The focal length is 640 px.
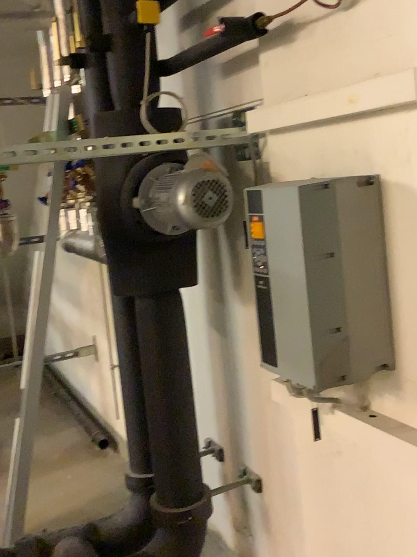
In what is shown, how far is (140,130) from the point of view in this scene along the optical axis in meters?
1.82

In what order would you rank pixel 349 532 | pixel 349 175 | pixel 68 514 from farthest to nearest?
pixel 68 514 > pixel 349 532 > pixel 349 175

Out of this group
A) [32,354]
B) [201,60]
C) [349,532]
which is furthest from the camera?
[32,354]

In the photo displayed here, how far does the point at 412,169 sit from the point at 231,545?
1781mm

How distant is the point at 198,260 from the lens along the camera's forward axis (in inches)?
91.2

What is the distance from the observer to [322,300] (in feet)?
4.21

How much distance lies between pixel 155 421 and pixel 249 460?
1.34 feet

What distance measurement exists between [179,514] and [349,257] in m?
1.20

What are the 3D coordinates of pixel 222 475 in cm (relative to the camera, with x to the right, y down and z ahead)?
(5, 63, 213)

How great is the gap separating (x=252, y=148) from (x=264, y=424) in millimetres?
886

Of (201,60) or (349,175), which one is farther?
(201,60)

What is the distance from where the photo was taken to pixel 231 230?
206 cm

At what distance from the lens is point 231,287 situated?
2.18 m

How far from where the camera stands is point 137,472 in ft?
7.49

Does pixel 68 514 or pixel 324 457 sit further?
pixel 68 514

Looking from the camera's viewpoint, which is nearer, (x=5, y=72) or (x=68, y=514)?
(x=68, y=514)

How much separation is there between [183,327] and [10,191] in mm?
2727

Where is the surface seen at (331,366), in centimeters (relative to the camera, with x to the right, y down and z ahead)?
(25, 18, 130)

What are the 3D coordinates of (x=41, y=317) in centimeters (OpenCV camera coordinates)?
(-89, 21, 348)

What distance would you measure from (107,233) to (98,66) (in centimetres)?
60

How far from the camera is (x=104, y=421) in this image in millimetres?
3976

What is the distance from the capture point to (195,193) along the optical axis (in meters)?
1.56

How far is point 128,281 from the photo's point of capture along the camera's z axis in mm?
1912
